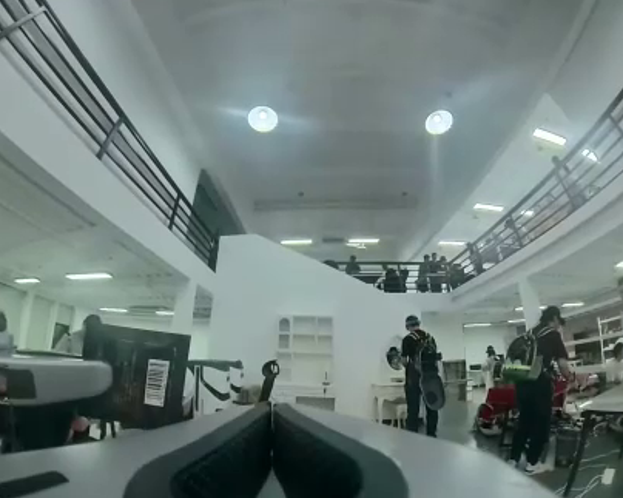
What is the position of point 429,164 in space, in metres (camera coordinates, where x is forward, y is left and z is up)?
(7.555, -3.950, 2.865)

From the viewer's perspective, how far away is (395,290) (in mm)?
8150

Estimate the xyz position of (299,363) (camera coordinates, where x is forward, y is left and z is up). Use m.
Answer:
(4.425, 0.185, -2.336)

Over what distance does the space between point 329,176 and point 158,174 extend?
17.832 feet

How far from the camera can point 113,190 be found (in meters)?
2.463

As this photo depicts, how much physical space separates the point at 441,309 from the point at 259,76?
8.445m

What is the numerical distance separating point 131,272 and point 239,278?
8.327 feet

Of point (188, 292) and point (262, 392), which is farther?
point (188, 292)

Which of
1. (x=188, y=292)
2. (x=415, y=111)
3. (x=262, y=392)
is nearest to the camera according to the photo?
(x=262, y=392)

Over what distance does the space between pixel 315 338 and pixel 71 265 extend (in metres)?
5.812

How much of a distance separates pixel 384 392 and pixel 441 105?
723.3 centimetres

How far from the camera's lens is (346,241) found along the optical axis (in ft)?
37.503

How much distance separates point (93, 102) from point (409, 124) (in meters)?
7.202

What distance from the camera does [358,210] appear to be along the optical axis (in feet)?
31.425

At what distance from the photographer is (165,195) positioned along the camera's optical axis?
4.118 metres

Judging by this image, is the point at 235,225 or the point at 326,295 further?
the point at 235,225

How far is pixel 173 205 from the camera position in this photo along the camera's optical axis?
165.36 inches

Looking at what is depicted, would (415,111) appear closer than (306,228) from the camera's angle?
Yes

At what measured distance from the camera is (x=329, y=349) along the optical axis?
4624 millimetres

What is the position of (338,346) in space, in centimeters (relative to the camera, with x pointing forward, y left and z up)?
(469.7, -61.9, -203.6)

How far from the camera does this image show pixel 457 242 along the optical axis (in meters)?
10.916

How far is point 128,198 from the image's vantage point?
2.754m

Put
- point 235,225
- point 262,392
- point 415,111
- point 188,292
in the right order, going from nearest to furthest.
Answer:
point 262,392
point 188,292
point 415,111
point 235,225
